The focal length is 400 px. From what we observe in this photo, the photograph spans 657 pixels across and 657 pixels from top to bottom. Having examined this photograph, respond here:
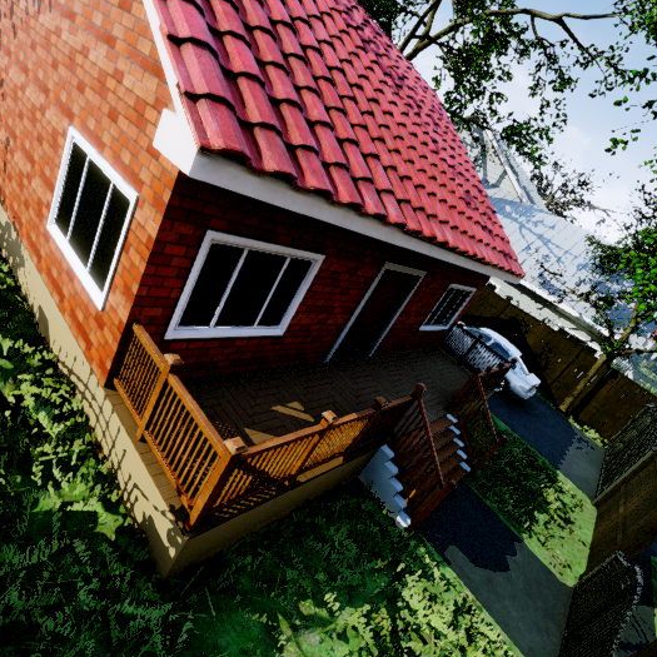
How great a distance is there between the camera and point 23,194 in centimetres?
595

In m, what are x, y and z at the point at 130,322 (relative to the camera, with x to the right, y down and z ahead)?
(-2.09, -0.07, 4.13)

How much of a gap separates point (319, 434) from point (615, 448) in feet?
46.2

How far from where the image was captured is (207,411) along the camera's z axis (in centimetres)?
495

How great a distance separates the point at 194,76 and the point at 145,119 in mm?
1092

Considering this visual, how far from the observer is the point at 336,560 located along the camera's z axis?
497cm

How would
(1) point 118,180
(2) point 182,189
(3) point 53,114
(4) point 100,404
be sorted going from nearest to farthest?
(2) point 182,189 → (1) point 118,180 → (4) point 100,404 → (3) point 53,114

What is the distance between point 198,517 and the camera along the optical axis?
3.48 metres

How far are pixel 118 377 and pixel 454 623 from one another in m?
5.22

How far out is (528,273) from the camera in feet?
62.5

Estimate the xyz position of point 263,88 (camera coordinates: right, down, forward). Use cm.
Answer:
(-62, -227, 377)

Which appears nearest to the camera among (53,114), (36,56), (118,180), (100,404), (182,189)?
(182,189)

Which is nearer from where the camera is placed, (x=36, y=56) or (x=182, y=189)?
(x=182, y=189)

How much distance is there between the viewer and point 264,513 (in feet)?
14.7

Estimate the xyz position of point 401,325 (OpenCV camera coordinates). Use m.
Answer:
(1.65, -0.06, 9.30)

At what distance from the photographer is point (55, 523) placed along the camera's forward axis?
3591 millimetres

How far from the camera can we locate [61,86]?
501cm

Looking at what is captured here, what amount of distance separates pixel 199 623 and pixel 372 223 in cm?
452

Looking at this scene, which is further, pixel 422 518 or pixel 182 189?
pixel 422 518

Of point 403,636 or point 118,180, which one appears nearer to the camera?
point 118,180

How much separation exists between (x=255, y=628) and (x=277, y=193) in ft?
13.5

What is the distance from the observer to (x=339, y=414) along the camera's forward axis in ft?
21.1

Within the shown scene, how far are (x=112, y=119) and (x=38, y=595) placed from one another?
180 inches
